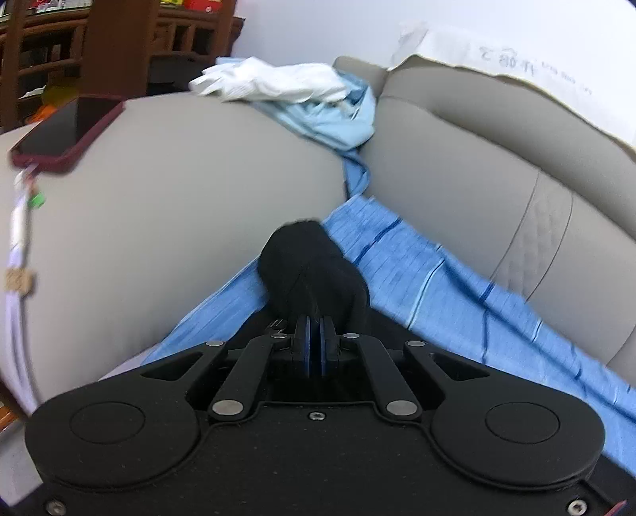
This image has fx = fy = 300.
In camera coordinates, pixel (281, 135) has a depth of 40.8 centimetres.
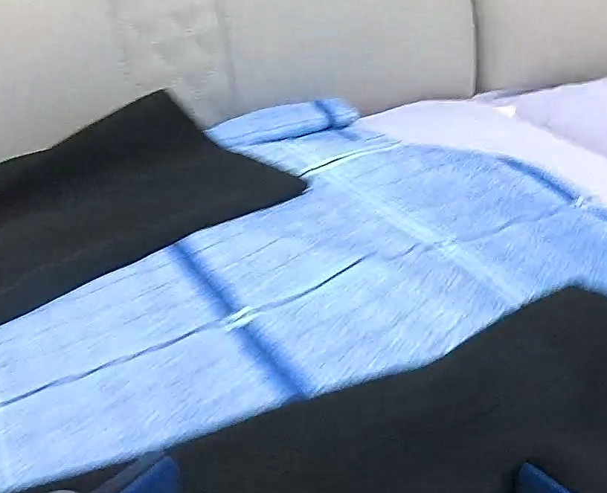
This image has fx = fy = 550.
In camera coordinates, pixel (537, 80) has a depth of 59.9 centimetres.
